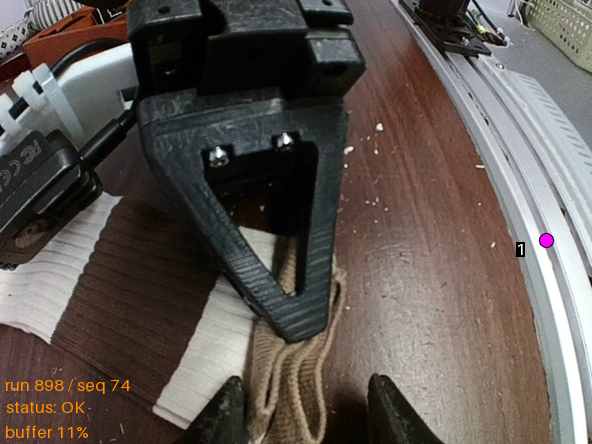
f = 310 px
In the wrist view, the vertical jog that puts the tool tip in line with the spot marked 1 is 22 mm up.
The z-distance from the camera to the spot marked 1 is 141 mm.
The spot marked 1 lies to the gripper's right.
